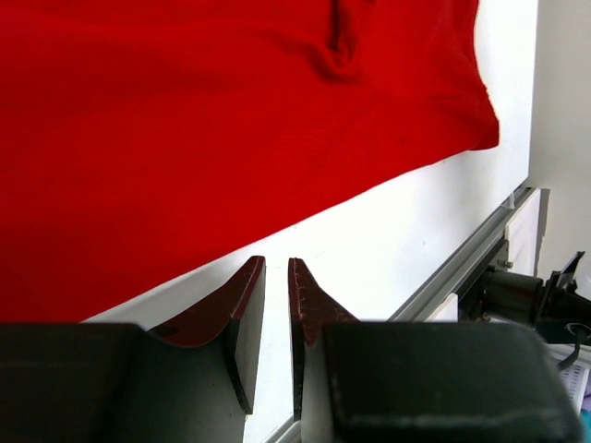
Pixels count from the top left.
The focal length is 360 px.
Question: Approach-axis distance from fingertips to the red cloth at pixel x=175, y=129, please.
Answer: 4.0 centimetres

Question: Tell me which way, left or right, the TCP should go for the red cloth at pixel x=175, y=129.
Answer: left

